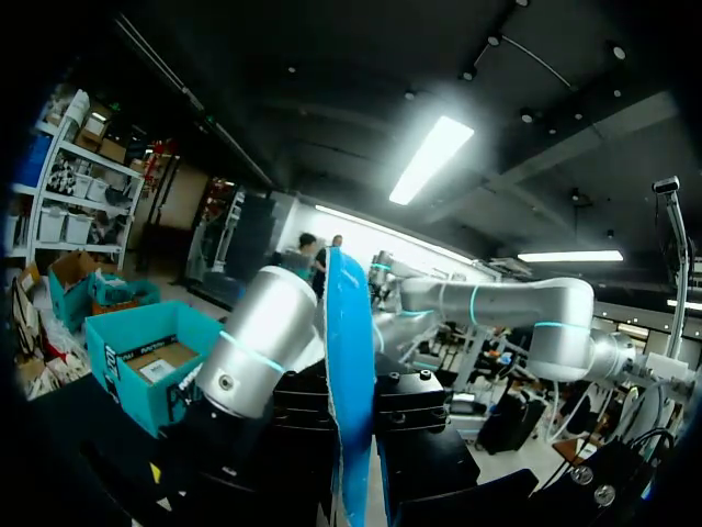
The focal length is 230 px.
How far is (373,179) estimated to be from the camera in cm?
345.8

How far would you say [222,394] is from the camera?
0.187 m

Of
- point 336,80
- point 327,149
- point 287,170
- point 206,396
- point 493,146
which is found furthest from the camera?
point 287,170

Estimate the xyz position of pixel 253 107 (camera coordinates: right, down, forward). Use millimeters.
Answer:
(-1316, -2065, 2195)

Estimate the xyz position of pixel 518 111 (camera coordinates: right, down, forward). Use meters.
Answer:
(1.353, -1.330, 1.246)

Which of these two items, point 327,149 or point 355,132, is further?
point 327,149

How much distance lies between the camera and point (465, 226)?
396.5 centimetres

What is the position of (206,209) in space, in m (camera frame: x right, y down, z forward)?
(-2.601, -1.043, 3.297)

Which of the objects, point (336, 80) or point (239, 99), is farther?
point (239, 99)

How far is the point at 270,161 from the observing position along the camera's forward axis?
3.329m

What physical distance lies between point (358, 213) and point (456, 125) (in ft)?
9.689

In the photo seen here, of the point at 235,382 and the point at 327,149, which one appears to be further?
the point at 327,149

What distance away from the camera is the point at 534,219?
2.626 m

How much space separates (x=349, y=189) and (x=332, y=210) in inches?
20.15

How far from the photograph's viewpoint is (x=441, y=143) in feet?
5.243

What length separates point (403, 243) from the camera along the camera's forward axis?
14.086ft

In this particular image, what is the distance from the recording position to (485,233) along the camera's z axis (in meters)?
3.869

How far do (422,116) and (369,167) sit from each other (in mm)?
1394

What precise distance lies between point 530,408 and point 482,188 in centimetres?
243.2

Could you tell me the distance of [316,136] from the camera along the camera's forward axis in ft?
8.902

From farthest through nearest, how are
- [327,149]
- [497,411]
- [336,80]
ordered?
[327,149]
[336,80]
[497,411]

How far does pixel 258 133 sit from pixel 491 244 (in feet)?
15.543

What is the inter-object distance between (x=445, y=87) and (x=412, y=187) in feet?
4.110
